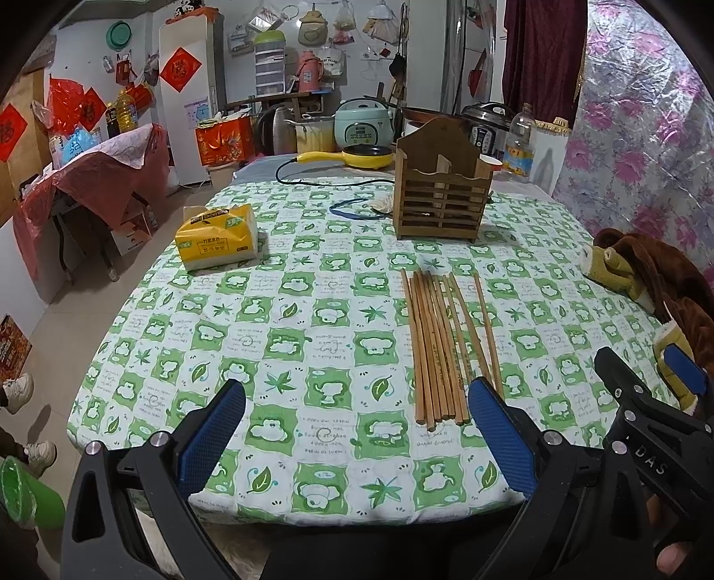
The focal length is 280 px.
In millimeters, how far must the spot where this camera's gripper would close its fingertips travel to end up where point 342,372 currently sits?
135

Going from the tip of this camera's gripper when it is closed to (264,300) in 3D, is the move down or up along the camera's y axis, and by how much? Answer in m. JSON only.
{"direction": "up", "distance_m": 0.039}

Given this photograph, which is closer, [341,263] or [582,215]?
[341,263]

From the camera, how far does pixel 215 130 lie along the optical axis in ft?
4.780

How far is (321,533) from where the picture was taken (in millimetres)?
165

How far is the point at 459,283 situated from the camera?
360 millimetres

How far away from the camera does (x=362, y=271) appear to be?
36.9 centimetres

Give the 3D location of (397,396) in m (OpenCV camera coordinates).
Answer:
(0.036, 0.086, 0.243)

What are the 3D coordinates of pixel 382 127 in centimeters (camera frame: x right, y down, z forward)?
(8.6, -62.6, 82.8)

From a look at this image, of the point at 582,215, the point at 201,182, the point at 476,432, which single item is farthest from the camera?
the point at 201,182

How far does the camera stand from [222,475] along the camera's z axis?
177 mm

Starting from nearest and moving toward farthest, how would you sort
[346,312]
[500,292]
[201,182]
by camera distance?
[346,312], [500,292], [201,182]

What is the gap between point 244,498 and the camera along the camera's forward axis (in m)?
0.166

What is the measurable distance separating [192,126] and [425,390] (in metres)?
2.654

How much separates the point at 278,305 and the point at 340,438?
0.580 ft

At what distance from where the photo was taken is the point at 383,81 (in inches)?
71.32

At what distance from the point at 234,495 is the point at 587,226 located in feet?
3.360

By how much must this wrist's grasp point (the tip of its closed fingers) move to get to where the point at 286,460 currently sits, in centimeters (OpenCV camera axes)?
(-5.9, 9.4, 6.4)

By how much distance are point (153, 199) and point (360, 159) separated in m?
1.727

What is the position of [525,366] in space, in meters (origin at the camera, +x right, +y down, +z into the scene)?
(0.186, 0.071, 0.261)

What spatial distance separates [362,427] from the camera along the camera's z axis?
0.719 feet

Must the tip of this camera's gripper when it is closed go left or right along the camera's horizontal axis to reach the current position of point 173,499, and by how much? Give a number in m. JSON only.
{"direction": "left", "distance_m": 0.044}

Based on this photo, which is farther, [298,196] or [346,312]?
[298,196]

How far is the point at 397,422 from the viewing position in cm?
22.3

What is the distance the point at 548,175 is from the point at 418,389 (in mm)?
1042

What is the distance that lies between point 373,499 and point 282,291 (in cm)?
26.0

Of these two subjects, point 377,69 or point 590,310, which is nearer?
point 590,310
